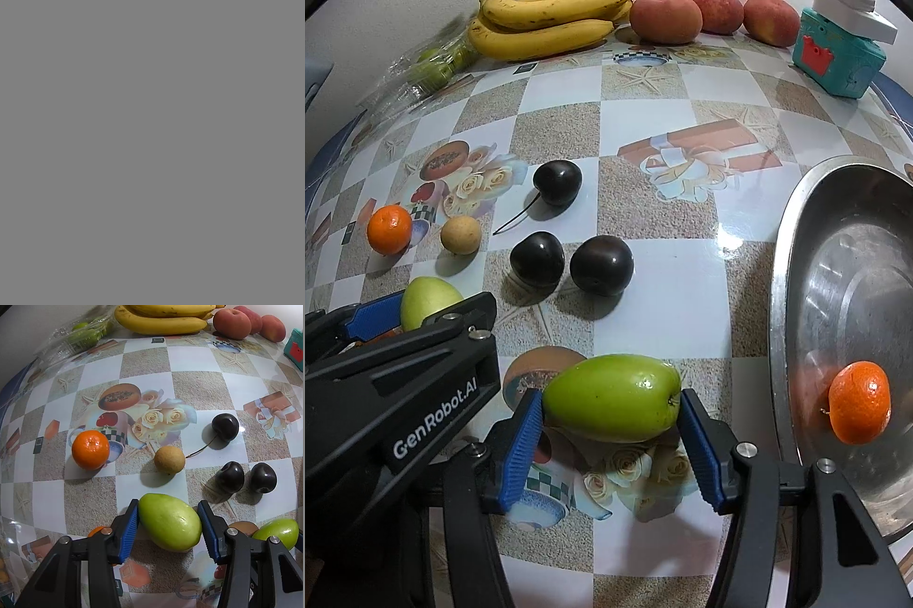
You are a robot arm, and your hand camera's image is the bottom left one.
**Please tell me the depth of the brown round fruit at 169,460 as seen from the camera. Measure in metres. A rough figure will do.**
approximately 0.12 metres

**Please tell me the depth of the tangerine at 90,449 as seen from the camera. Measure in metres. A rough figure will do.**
approximately 0.11 metres

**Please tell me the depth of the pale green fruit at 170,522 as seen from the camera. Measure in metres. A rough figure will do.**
approximately 0.09 metres

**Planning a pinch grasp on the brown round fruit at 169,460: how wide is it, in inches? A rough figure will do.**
approximately 1 inch

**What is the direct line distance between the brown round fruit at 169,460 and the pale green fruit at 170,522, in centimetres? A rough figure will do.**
approximately 5 centimetres

